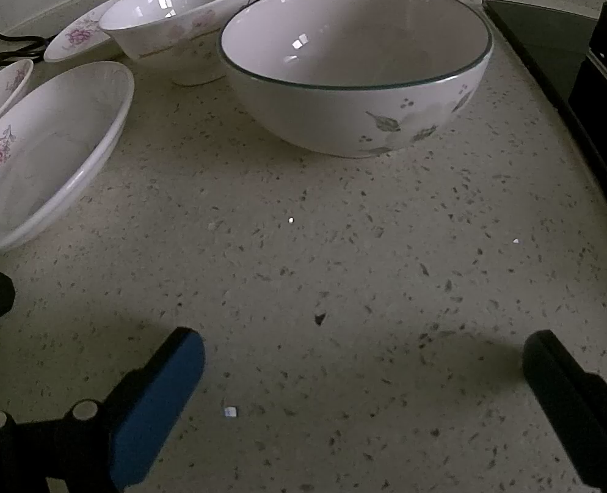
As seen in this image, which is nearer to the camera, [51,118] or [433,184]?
[433,184]

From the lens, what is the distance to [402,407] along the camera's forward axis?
0.105 m

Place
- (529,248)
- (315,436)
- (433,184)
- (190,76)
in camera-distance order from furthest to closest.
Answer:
1. (190,76)
2. (433,184)
3. (529,248)
4. (315,436)

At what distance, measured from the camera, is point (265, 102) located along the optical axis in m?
0.110

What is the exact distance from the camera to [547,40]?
201 millimetres

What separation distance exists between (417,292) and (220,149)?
114 millimetres

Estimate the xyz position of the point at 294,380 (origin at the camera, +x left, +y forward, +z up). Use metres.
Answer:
(0.004, 0.115, -0.043)

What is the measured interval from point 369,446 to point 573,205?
13.1 centimetres

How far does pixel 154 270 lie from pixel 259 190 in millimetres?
56

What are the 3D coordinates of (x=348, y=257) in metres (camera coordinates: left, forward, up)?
(-0.016, 0.138, -0.004)

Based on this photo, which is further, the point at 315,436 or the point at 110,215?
the point at 110,215

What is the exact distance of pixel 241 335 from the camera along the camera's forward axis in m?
0.126

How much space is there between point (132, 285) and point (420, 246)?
115mm

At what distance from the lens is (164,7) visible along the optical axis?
0.635 ft

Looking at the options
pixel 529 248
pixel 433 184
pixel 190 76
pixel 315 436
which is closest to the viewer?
pixel 315 436

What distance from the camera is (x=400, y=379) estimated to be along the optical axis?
110 millimetres

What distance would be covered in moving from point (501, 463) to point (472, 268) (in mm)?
71

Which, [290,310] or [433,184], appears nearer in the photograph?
[290,310]

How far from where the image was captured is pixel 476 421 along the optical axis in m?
0.097

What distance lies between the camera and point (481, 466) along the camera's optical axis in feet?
0.291

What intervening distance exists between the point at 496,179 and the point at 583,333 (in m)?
0.078

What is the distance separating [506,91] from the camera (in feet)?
0.595

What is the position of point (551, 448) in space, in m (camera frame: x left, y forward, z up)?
(-0.074, 0.086, -0.065)
